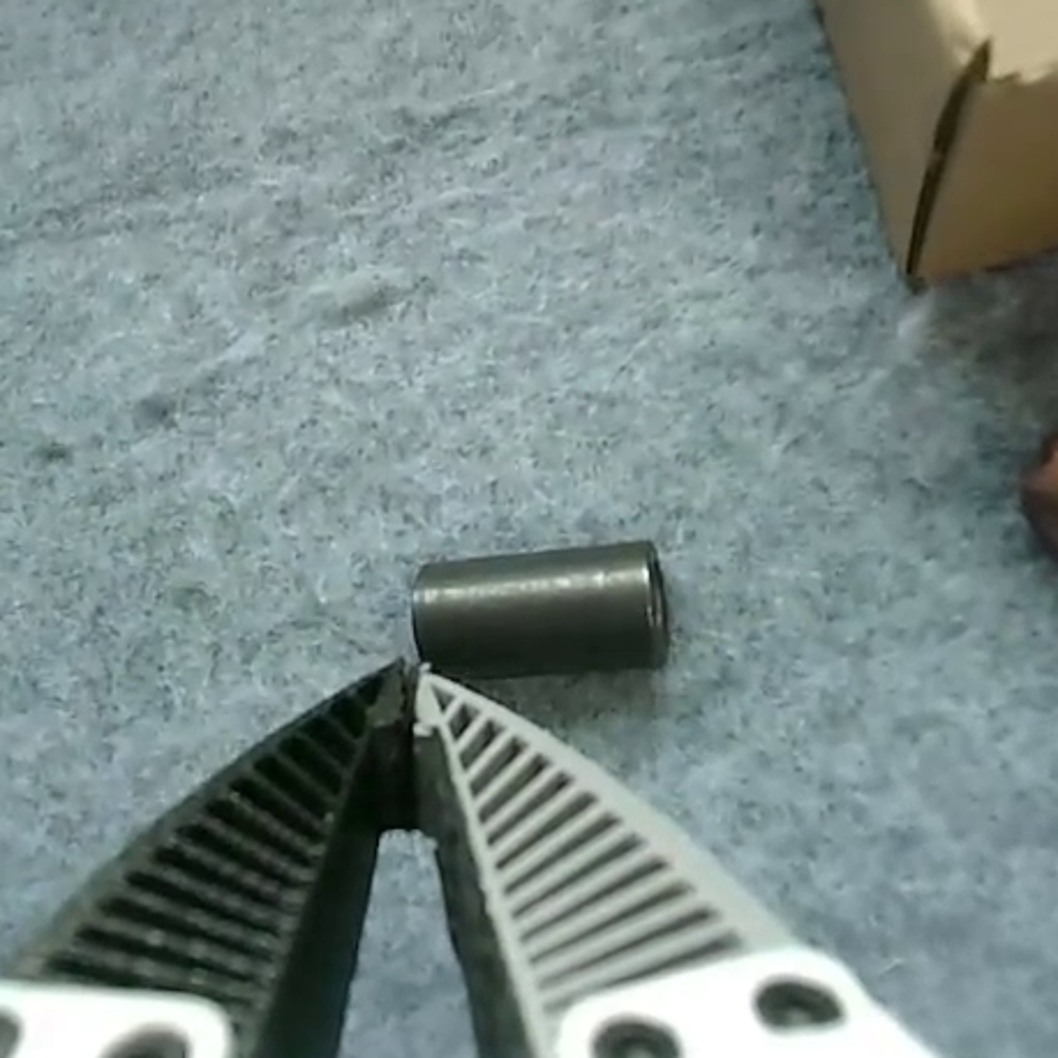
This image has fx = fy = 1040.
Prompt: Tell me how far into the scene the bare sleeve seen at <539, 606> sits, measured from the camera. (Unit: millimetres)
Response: approx. 141 mm

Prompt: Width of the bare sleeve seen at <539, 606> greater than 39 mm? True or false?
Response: false

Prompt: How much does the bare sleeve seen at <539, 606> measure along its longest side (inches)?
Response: approx. 1.4 in

